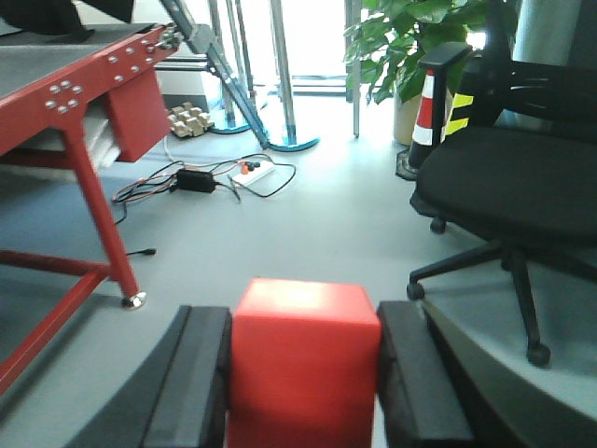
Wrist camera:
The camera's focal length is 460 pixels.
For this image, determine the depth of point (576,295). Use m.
1.37 m
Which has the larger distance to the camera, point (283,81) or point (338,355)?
Point (283,81)
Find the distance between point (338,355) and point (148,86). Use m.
1.49 m
